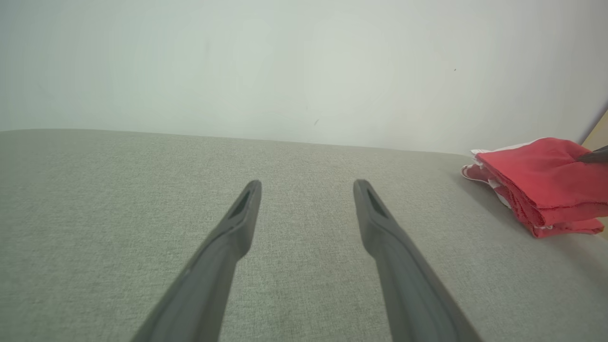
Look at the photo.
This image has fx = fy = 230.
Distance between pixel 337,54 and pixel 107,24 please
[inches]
18.7 in
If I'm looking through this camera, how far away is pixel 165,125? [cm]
52.8 cm
